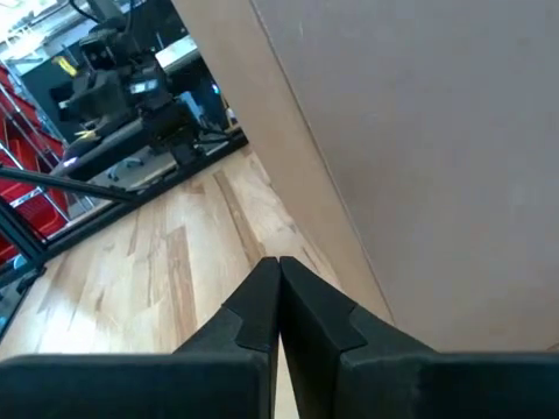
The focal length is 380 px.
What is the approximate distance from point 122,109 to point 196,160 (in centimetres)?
22.8

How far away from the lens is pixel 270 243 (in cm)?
41.5

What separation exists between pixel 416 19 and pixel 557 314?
0.553ft

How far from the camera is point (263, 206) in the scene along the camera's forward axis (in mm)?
493

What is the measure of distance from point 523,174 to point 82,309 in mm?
515

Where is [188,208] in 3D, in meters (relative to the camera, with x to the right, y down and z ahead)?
(-0.150, -0.001, 0.603)

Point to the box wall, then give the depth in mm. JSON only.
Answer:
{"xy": [458, 151], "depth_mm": 148}

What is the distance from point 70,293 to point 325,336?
594 mm

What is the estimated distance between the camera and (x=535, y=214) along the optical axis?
0.562ft

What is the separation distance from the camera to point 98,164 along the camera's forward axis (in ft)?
3.26

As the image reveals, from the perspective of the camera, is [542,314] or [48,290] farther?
[48,290]

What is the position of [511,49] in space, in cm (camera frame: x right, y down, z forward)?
(7.9, -5.5, 13.7)

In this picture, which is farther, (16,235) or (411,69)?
(16,235)

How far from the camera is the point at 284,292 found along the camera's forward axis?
0.285ft

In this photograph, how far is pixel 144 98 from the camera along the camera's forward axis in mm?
550

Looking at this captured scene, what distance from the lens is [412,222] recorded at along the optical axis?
6.21 inches

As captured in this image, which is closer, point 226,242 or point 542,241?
point 542,241

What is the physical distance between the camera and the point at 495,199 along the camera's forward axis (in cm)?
16.2
